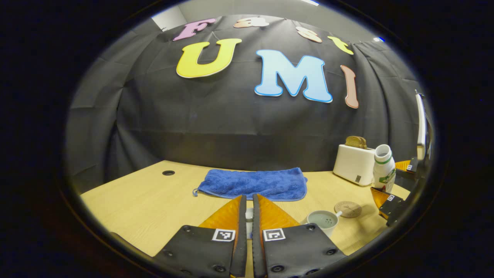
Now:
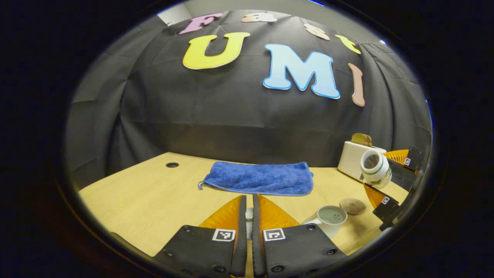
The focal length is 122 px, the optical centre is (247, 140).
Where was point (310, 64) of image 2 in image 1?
[301, 69]
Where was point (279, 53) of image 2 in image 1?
[270, 59]
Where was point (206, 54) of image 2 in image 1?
[198, 62]
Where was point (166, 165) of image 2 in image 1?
[163, 173]
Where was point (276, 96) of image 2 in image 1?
[268, 103]
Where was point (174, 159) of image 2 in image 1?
[170, 167]
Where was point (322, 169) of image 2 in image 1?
[317, 173]
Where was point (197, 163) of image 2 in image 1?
[192, 171]
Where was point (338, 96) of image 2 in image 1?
[330, 100]
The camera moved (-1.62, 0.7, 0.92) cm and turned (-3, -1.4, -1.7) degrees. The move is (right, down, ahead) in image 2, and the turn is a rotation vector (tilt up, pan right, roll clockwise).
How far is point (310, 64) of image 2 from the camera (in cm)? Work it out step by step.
Same point in image 1: (301, 69)
Lens distortion: too large to triangulate
Estimated depth ≈ 43.3 cm
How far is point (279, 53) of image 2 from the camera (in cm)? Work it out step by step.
Same point in image 1: (270, 59)
Lens distortion: too large to triangulate
Estimated depth ≈ 44.6 cm
